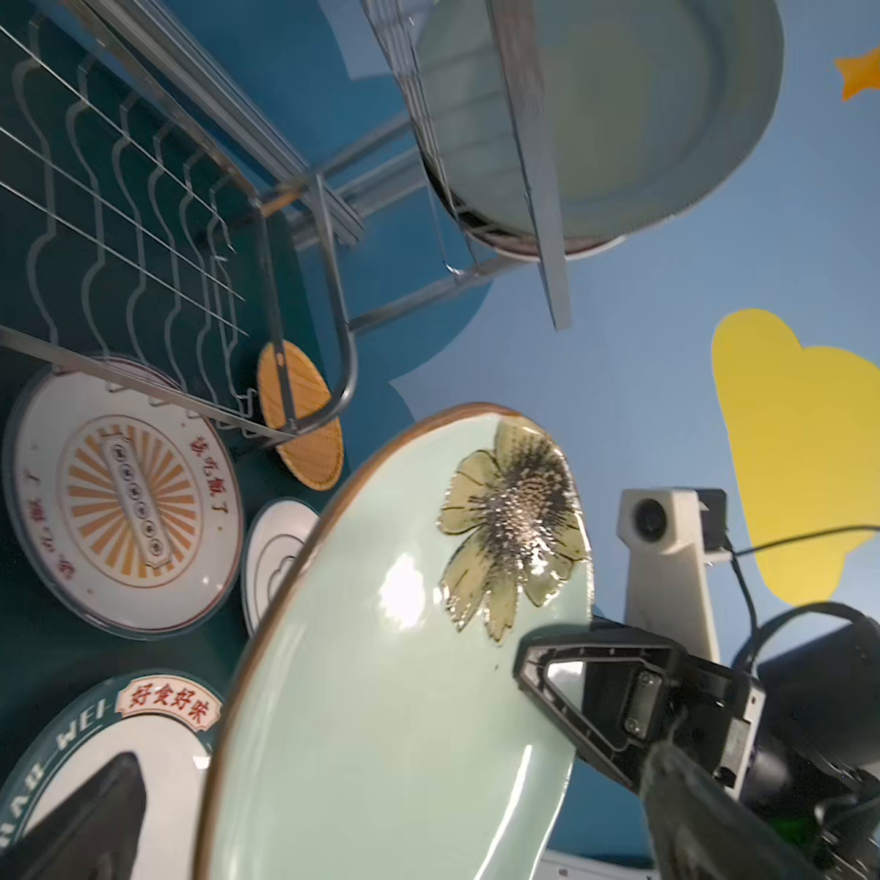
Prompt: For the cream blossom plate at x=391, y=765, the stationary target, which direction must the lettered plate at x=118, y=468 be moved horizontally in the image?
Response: right

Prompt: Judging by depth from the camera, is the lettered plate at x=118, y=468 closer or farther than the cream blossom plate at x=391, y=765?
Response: farther

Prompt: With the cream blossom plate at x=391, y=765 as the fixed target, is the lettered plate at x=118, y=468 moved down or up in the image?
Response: down

